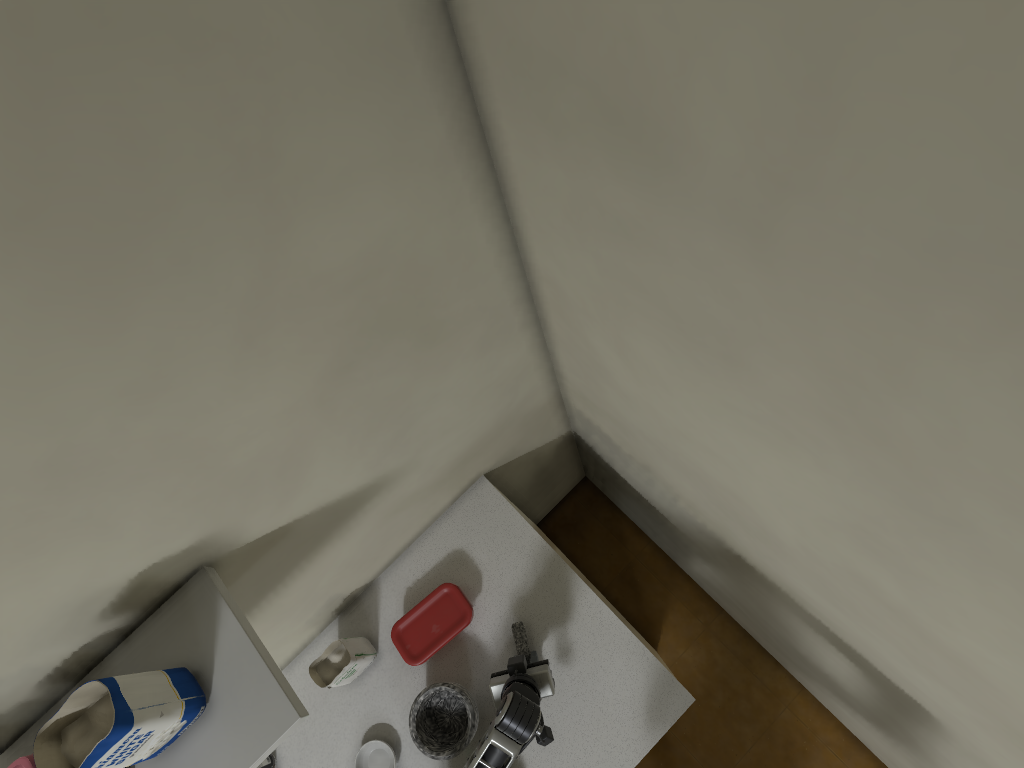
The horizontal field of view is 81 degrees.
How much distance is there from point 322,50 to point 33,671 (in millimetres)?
758

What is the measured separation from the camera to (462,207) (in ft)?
2.24

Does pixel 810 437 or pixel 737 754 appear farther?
pixel 737 754

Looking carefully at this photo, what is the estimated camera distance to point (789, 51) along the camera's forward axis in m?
0.28

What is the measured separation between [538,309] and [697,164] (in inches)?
23.44

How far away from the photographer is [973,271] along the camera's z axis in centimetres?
29.4

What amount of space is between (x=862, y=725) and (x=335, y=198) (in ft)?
6.04

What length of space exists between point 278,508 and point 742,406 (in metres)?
0.63

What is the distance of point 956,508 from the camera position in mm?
463

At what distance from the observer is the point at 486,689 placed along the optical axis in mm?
1214

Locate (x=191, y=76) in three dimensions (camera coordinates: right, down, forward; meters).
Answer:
(-0.212, -0.203, 0.395)

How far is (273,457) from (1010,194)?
731mm

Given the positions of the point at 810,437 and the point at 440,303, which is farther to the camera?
the point at 440,303

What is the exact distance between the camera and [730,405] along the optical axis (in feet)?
2.16

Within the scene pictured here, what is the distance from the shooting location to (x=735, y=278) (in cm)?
46.3

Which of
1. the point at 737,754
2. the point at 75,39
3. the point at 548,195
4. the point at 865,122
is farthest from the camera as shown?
the point at 737,754

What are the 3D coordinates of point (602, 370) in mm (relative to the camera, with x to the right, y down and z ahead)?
(145, -22, 960)

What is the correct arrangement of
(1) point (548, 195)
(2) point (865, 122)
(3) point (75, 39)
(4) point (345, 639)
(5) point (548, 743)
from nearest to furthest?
1. (2) point (865, 122)
2. (3) point (75, 39)
3. (1) point (548, 195)
4. (5) point (548, 743)
5. (4) point (345, 639)

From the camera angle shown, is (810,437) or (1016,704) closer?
(810,437)

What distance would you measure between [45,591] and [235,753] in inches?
11.21

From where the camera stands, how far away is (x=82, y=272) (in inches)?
16.91

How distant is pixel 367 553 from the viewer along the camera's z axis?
1195 millimetres

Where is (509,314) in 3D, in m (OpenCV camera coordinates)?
(-0.004, -0.109, 0.940)
